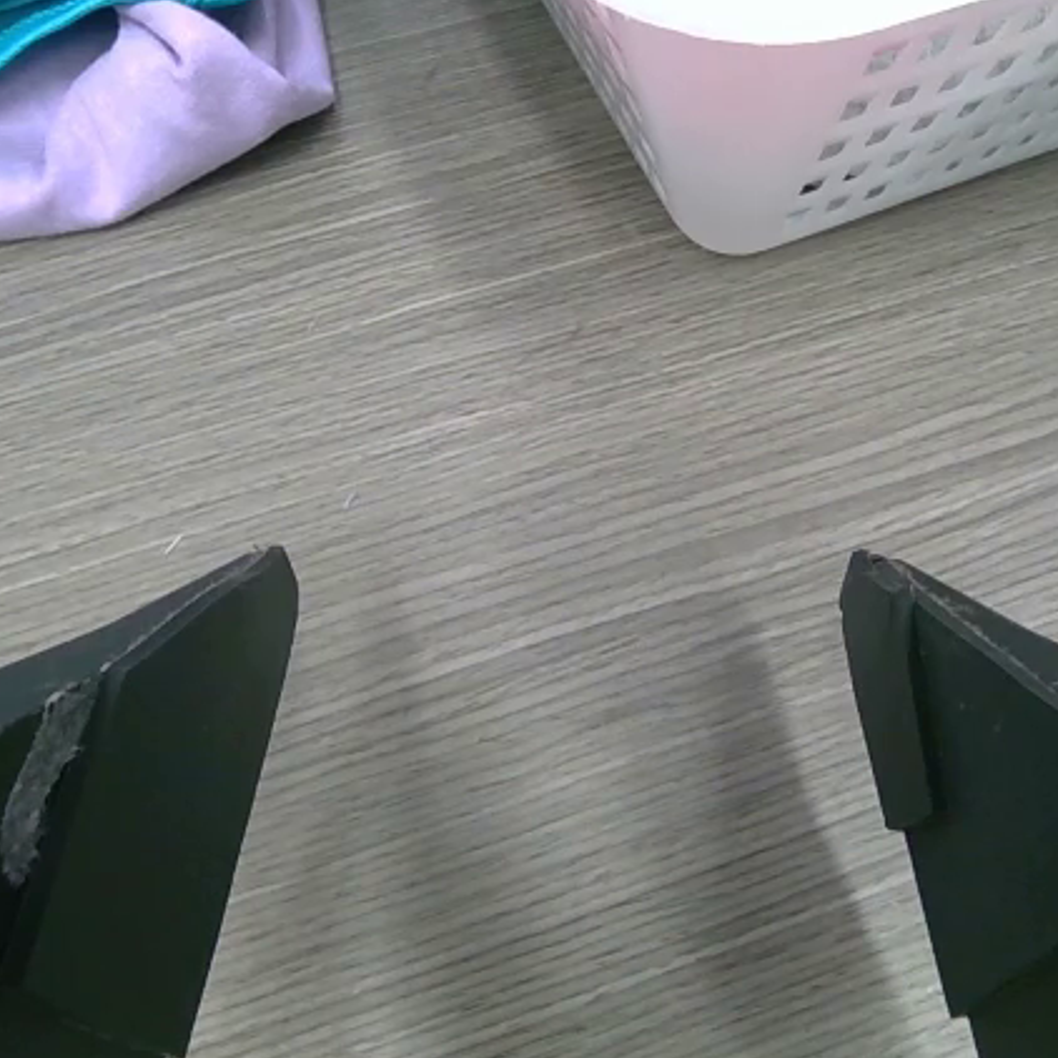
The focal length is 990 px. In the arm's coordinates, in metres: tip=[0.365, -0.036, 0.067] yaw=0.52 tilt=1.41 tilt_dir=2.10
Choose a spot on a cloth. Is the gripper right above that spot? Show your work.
Cloth: at (144, 96)
Spot straight below the gripper: (584, 693)
Gap right in the picture ≈ -0.105 m
Gap up in the picture ≈ 0.135 m
Picture right, in the arm's axes = (cos(yaw), sin(yaw)) = (cos(0.52), sin(0.52)) = (0.868, 0.497)
Picture up, in the arm's axes = (-sin(yaw), cos(yaw)) = (-0.497, 0.868)
Move = gap right · picture right + gap up · picture up = -0.105 · (0.868, 0.497) + 0.135 · (-0.497, 0.868) = (-0.158, 0.065) m
Goal = tip + move = (0.365, -0.036) + (-0.158, 0.065) = (0.207, 0.029) m
Distance to move = √((-0.158)² + 0.065²) = 0.171 m
Lined up (within 0.02 m)? 0.171 ≥ 0.02, so no
